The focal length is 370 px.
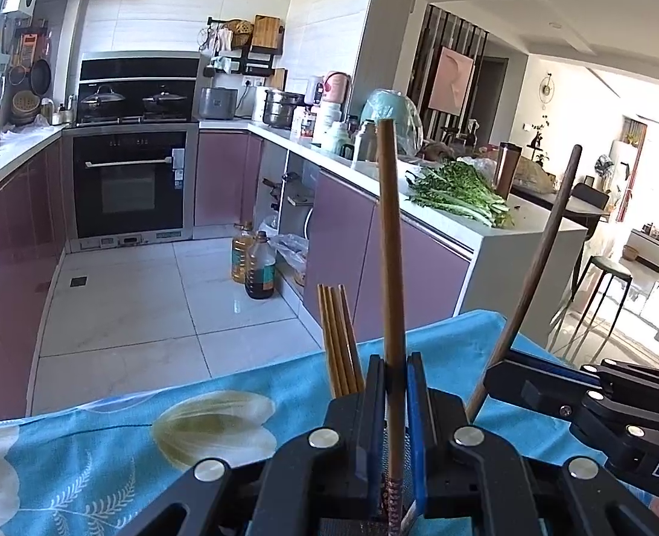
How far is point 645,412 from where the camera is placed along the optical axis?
0.101 m

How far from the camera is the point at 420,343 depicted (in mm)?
525

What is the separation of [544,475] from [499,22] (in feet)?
15.925

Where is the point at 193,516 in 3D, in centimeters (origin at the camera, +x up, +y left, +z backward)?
(-4.7, 2.9, -5.7)

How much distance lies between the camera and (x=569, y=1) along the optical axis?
7.004 feet

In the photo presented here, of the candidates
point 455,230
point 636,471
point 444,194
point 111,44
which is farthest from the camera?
point 111,44

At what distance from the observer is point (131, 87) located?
209.7 centimetres

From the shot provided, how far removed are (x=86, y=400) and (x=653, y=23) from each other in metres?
4.488

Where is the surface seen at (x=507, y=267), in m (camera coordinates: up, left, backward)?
(0.003, -0.464, -0.895)

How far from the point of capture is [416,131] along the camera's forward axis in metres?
1.811

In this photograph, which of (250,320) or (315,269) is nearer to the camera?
(315,269)

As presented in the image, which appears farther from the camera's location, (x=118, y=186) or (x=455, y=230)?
(x=118, y=186)

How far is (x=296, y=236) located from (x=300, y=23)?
5.640ft

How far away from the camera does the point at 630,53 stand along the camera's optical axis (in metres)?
2.677

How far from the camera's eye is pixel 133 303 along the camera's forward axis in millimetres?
1806

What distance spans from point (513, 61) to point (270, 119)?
3692 millimetres

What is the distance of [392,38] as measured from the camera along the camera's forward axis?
1.779m

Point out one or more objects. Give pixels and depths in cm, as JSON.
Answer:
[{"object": "brown chopstick", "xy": [390, 243], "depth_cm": 11.6}, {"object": "oven", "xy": [131, 183], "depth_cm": 216.0}]
